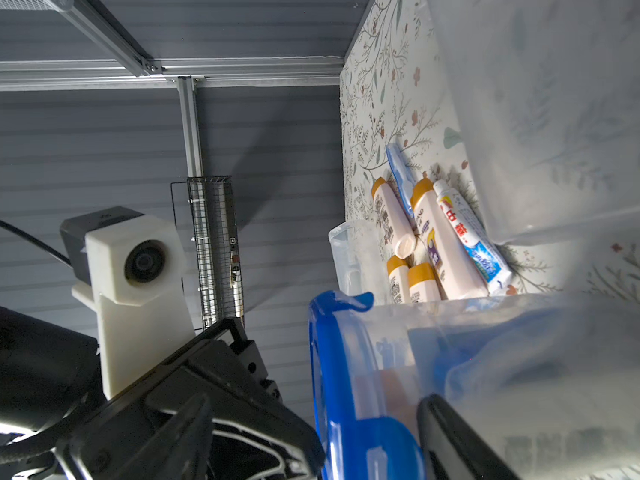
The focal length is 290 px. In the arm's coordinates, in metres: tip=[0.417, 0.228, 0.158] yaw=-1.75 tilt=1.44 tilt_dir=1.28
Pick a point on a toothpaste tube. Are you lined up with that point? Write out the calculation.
Toothpaste tube: pixel (492, 267)
Spot straight below the gripper: (354, 406)
Error right in the picture ≈ -0.105 m (as if seen from straight overhead; perspective puts the point's pixel right of the landing spot)
Error up in the picture ≈ -0.005 m (as if seen from straight overhead; perspective puts the point's pixel above the landing spot)
Picture right, in the arm's axes = (cos(yaw), sin(yaw)) = (cos(-1.75), sin(-1.75)) = (-0.178, -0.984)
Picture up, in the arm's axes = (-sin(yaw), cos(yaw)) = (0.984, -0.178)
Move = error right × picture right + error up × picture up = -0.105 × (-0.178, -0.984) + (-0.005) × (0.984, -0.178) = (0.014, 0.104) m
Goal = tip + move = (0.417, 0.228) + (0.014, 0.104) = (0.431, 0.332) m
Length of the move = √(0.014² + 0.104²) = 0.105 m
Lined up (within 0.02 m)? 0.105 ≥ 0.02, so no
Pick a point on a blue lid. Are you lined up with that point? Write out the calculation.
Blue lid: pixel (372, 470)
Spot straight below the gripper: (354, 406)
Error right in the picture ≈ 0.012 m
Error up in the picture ≈ -0.011 m
Picture right, in the arm's axes = (cos(yaw), sin(yaw)) = (cos(-1.75), sin(-1.75)) = (-0.178, -0.984)
Picture up, in the arm's axes = (-sin(yaw), cos(yaw)) = (0.984, -0.178)
Move = error right × picture right + error up × picture up = 0.012 × (-0.178, -0.984) + (-0.011) × (0.984, -0.178) = (-0.013, -0.010) m
Goal = tip + move = (0.417, 0.228) + (-0.013, -0.010) = (0.404, 0.218) m
Length of the move = √((-0.013)² + (-0.010)²) = 0.016 m
Lined up (within 0.02 m)? 0.016 < 0.02, so yes
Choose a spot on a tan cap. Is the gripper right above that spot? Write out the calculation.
Tan cap: pixel (421, 272)
Spot straight below the gripper: (354, 406)
Error right in the picture ≈ -0.192 m (as if seen from straight overhead; perspective puts the point's pixel right of the landing spot)
Error up in the picture ≈ -0.049 m (as if seen from straight overhead; perspective puts the point's pixel above the landing spot)
Picture right, in the arm's axes = (cos(yaw), sin(yaw)) = (cos(-1.75), sin(-1.75)) = (-0.178, -0.984)
Picture up, in the arm's axes = (-sin(yaw), cos(yaw)) = (0.984, -0.178)
Move = error right × picture right + error up × picture up = -0.192 × (-0.178, -0.984) + (-0.049) × (0.984, -0.178) = (-0.014, 0.198) m
Goal = tip + move = (0.417, 0.228) + (-0.014, 0.198) = (0.403, 0.426) m
Length of the move = √((-0.014)² + 0.198²) = 0.198 m
Lined up (within 0.02 m)? 0.198 ≥ 0.02, so no
